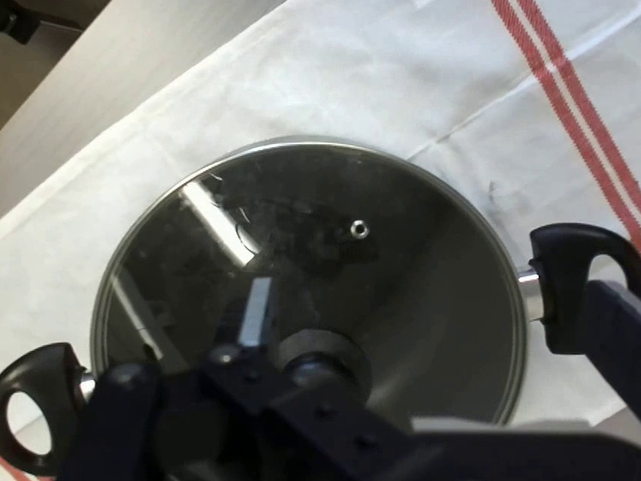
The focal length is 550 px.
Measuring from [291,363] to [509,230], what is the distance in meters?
0.242

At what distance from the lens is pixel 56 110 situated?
0.401 metres

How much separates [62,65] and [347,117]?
0.207 m

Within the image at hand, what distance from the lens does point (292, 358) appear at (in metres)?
0.252

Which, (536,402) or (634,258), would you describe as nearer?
(634,258)

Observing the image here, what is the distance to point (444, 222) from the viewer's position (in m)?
0.297

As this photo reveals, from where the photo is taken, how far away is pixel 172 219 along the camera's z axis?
12.26 inches

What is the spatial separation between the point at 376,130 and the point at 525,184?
119mm

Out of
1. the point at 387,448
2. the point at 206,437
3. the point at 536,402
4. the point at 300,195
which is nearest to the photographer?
the point at 387,448

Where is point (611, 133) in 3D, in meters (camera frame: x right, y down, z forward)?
(0.214, -0.078, 0.404)

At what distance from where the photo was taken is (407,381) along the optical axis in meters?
0.324

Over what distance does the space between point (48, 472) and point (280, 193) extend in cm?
22.9

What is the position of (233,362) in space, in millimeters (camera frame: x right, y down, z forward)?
(-18, 25, 112)

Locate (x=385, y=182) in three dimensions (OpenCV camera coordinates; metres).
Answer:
(0.034, -0.031, 0.292)

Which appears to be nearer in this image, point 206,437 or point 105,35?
point 206,437

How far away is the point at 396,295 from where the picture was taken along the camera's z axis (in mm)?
307

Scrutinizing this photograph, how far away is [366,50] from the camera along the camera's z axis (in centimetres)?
38.5

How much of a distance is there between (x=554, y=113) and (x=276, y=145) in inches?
8.82

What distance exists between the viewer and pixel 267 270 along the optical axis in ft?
1.008

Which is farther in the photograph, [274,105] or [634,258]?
[274,105]

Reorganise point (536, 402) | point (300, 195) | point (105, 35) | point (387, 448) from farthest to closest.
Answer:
point (536, 402), point (105, 35), point (300, 195), point (387, 448)

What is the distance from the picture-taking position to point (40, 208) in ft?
1.365

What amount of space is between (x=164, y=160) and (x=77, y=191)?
0.070 meters
